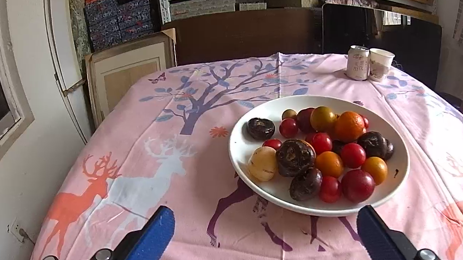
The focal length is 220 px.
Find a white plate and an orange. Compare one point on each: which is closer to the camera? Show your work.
White plate: at (271, 109), depth: about 38.4 cm
Orange: at (348, 129), depth: about 28.8 cm
Comparison: 28.8 < 38.4
Closer: orange
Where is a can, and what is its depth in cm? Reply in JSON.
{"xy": [358, 55], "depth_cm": 53.5}
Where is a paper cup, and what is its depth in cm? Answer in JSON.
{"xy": [380, 58], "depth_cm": 52.2}
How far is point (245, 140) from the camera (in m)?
0.330
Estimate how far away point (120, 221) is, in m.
0.231
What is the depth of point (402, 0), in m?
1.081
